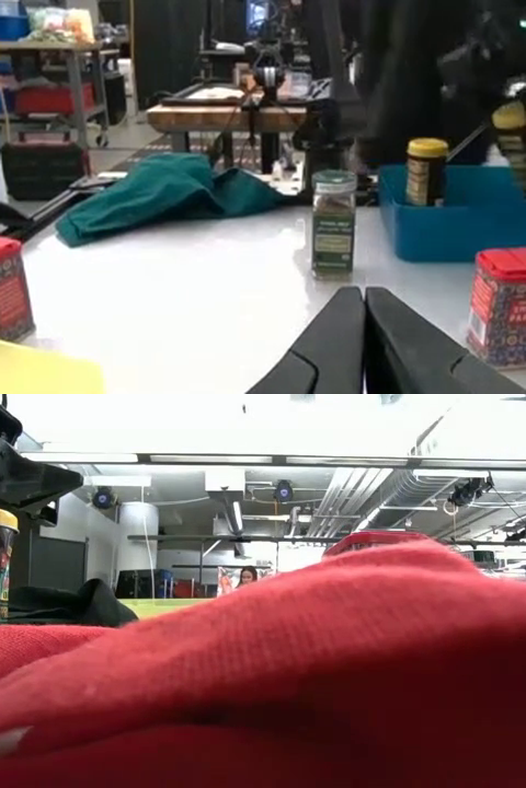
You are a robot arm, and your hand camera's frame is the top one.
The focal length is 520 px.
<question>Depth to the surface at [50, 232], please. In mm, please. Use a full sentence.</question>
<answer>Seen from the camera, the surface at [50, 232] lies at a depth of 700 mm.</answer>
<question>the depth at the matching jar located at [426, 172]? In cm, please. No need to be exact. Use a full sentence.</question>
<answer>The distance from the camera to the matching jar located at [426, 172] is 57 cm.</answer>
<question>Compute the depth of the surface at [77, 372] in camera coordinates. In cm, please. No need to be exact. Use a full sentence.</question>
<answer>Looking through the camera, the surface at [77, 372] is about 32 cm away.</answer>
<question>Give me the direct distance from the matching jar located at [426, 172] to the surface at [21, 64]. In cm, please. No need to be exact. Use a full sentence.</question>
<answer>The surface at [21, 64] lies at a distance from the matching jar located at [426, 172] of about 514 cm.</answer>
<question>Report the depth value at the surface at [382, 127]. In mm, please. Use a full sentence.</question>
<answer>The camera is separated from the surface at [382, 127] by 814 mm.</answer>
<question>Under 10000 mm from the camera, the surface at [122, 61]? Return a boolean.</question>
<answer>True</answer>
